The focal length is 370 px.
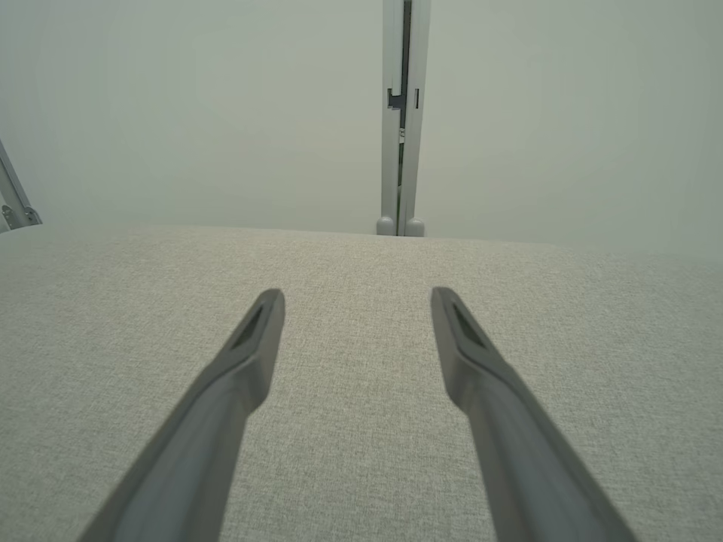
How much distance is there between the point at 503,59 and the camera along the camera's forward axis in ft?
2.160

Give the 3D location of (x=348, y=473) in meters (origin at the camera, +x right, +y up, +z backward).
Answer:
(-0.008, -0.117, -0.215)

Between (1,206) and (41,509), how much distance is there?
1.012 meters

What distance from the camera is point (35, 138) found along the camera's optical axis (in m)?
0.854

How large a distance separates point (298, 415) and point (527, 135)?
2.253 ft

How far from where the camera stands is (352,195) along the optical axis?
32.81 inches

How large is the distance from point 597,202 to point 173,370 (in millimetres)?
807

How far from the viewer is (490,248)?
456 mm

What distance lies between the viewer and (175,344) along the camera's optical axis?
0.301 metres

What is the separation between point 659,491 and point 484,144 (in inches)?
25.48

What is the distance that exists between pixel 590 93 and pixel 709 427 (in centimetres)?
61.8

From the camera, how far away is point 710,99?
0.637 metres

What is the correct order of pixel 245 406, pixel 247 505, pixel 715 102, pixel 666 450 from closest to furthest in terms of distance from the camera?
1. pixel 245 406
2. pixel 247 505
3. pixel 666 450
4. pixel 715 102

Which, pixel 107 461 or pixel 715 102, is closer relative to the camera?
pixel 107 461

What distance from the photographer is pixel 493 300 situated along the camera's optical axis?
0.351m

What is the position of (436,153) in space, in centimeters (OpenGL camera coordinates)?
(15.1, 23.6, -75.9)

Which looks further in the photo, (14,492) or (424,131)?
(424,131)

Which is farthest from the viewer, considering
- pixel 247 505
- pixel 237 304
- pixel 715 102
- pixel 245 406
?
pixel 715 102

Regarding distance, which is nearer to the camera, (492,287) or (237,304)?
(237,304)

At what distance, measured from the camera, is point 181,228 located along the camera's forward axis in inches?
20.46

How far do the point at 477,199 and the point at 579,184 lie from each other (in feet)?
0.630

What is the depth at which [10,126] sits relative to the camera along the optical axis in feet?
2.764

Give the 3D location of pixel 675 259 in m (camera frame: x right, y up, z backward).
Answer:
(0.360, 0.013, -0.435)
